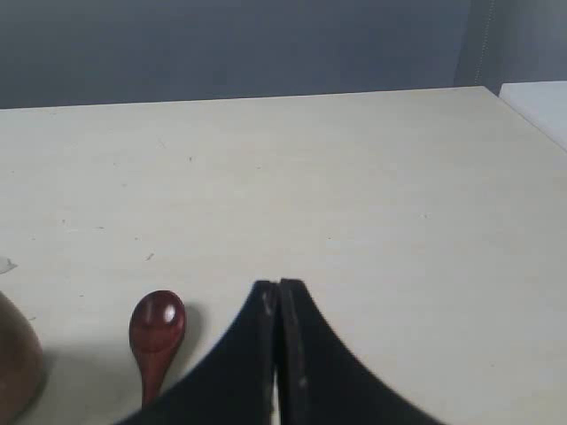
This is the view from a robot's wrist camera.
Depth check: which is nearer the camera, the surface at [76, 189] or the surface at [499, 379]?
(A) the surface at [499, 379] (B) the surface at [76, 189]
(A)

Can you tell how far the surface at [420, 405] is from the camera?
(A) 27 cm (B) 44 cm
(A)

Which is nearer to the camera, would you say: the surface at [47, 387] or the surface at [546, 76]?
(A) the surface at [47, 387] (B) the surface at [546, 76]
(A)

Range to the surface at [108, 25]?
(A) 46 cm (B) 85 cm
(B)

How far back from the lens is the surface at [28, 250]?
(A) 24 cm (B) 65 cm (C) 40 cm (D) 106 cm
(C)

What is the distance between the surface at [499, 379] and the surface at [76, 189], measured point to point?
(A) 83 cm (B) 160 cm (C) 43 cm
(C)

